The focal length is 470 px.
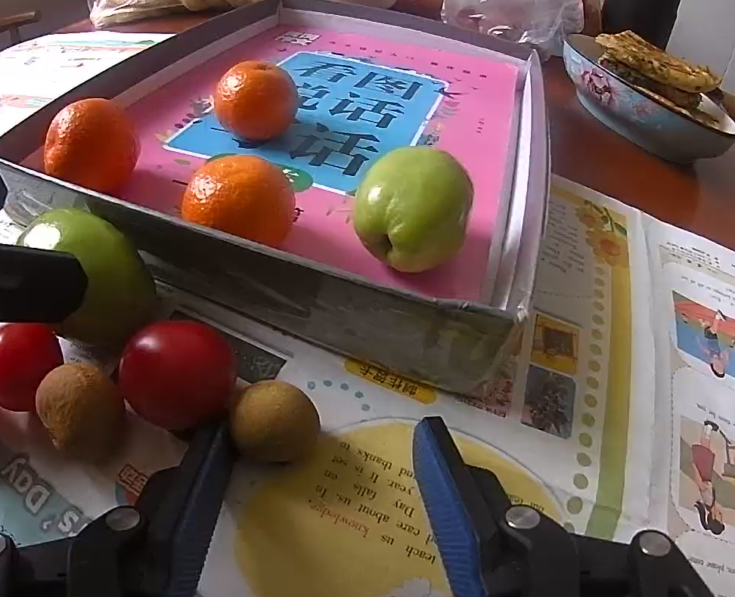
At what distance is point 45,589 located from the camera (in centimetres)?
5.4

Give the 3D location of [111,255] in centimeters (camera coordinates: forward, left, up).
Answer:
(11.8, 7.3, 1.3)

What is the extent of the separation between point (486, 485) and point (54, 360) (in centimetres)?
12.1

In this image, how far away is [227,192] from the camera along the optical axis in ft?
0.445

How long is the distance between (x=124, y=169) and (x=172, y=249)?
61 mm

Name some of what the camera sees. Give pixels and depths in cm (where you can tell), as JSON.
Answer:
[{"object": "bigger green fruit", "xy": [119, 272], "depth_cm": 11.9}, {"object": "grey tray", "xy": [531, 204]}]

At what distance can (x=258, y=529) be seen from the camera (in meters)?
0.109

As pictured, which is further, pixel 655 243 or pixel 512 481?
pixel 655 243

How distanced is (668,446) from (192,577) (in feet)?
0.534

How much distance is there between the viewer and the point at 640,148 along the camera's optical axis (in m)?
0.322

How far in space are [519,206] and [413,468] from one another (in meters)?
0.125

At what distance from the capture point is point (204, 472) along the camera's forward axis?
9.0 cm

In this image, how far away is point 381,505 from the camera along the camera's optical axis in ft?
0.389

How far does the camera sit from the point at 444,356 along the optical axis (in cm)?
13.1

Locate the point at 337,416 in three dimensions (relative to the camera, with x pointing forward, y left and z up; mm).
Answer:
(135, 9, -35)

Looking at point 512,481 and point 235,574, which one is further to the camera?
point 512,481

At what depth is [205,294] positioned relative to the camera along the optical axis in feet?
0.500

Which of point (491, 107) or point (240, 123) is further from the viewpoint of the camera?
point (491, 107)
